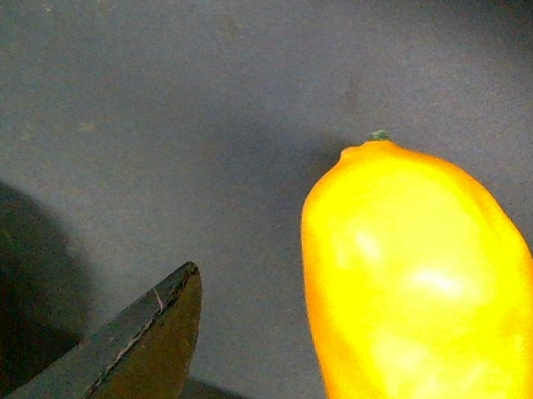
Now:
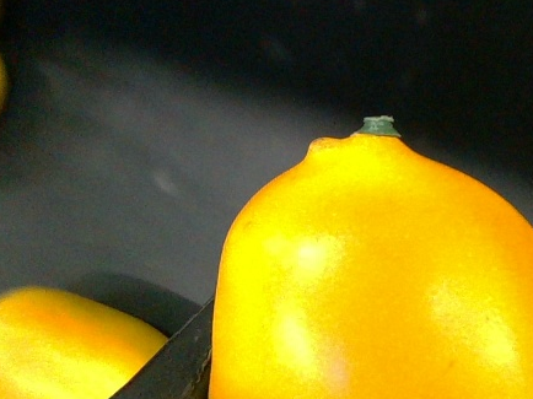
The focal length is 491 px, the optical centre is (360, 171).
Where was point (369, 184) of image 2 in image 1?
moved
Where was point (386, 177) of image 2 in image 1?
moved
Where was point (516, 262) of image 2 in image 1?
moved
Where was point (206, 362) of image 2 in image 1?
on the gripper
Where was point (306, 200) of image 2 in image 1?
moved
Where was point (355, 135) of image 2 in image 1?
moved
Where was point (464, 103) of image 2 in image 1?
out of view
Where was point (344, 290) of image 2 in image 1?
moved
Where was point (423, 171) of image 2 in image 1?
moved
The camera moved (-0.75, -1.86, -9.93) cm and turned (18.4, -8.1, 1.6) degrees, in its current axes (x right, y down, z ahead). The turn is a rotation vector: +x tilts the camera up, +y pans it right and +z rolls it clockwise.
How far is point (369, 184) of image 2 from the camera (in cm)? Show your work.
Match in image 1: it moved, so can't triangulate
Depth by eye: about 7.2 cm
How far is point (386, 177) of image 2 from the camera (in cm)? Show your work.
Match in image 1: it moved, so can't triangulate
Depth by eye: about 7.3 cm
